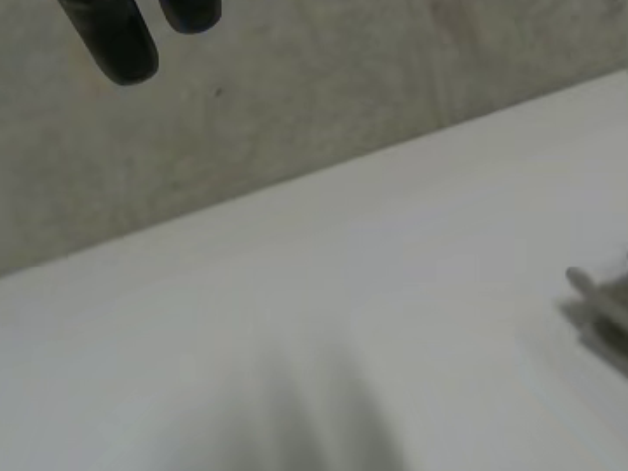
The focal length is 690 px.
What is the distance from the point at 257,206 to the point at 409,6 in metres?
0.244

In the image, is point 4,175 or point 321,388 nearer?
point 321,388

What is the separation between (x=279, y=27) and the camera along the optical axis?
64.3 centimetres

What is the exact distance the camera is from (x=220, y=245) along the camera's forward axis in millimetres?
558

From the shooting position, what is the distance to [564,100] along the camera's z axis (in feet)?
2.200

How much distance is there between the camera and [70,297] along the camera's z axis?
1.790 ft

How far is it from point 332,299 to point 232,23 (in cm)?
33.3

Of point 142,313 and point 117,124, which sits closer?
point 142,313

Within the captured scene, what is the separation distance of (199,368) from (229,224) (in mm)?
246

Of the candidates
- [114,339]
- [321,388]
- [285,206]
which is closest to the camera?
[321,388]

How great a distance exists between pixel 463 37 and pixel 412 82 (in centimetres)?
6.9

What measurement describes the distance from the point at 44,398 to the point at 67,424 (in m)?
0.043

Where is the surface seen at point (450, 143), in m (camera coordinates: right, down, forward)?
(0.131, -0.088, 0.645)

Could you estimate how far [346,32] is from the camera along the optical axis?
2.150 ft

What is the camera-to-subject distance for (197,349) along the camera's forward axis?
15.58 inches

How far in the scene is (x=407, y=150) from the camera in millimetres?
661

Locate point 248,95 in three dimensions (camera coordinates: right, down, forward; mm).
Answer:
(-59, -131, 656)

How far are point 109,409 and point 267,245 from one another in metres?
0.194

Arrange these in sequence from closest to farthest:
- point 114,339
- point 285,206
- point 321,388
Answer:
point 321,388
point 114,339
point 285,206

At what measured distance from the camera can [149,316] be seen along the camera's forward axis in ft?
1.524

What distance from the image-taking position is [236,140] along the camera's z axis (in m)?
0.666

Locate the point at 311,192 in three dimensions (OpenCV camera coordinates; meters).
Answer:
(-0.001, -0.038, 0.623)
